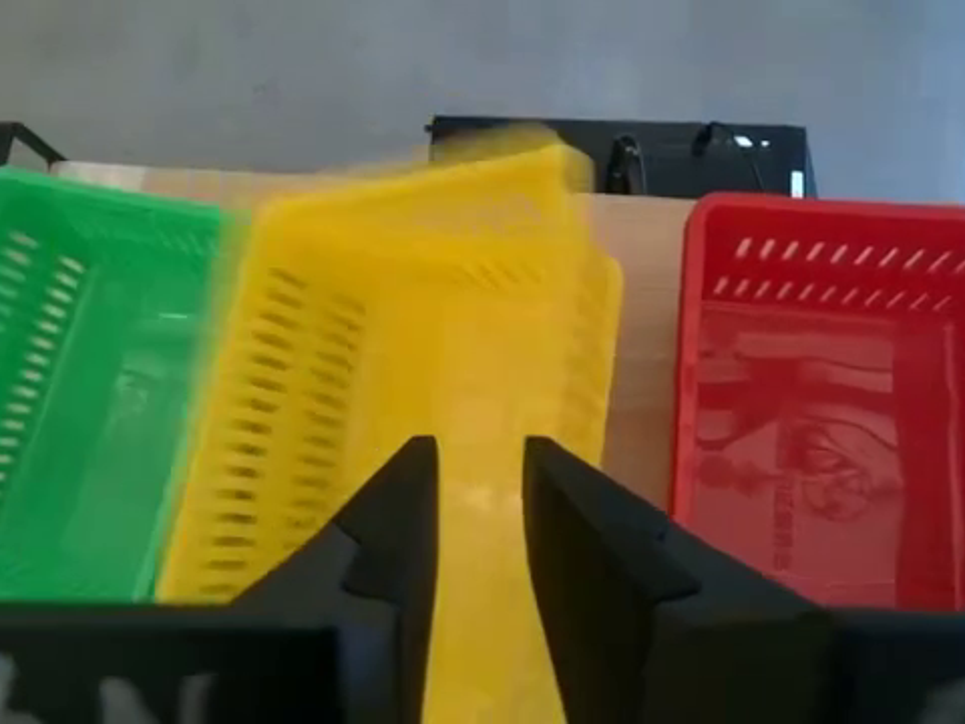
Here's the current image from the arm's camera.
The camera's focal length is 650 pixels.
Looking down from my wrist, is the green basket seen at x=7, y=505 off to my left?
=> Yes
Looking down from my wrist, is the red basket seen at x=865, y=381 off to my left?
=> No
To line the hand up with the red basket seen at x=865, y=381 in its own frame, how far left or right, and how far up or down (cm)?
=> 15.6cm to the right / 3.4cm down
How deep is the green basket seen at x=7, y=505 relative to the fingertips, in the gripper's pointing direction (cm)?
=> 12.2cm
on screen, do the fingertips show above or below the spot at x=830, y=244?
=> Below
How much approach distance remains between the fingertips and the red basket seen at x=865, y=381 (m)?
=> 0.121m
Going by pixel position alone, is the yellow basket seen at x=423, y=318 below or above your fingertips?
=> Above
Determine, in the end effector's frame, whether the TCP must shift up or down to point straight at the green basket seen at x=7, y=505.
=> Down
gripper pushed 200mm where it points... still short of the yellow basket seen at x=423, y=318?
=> No
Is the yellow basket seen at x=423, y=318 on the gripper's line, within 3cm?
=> Yes
